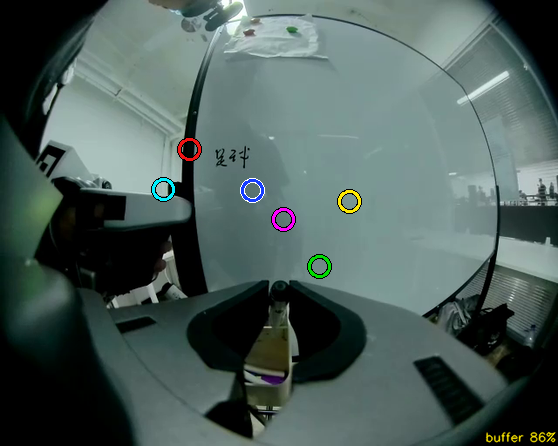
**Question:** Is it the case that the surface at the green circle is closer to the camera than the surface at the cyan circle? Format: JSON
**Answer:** {"estimate": true}

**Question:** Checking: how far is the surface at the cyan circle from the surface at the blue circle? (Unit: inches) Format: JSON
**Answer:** {"estimate_in": 106.3}

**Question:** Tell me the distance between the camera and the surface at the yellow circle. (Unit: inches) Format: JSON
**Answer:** {"estimate_in": 6.2}

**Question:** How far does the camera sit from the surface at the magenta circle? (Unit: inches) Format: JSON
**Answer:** {"estimate_in": 6.4}

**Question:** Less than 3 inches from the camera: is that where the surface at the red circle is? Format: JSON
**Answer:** {"estimate": false}

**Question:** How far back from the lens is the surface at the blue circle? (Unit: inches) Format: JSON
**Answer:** {"estimate_in": 6.3}

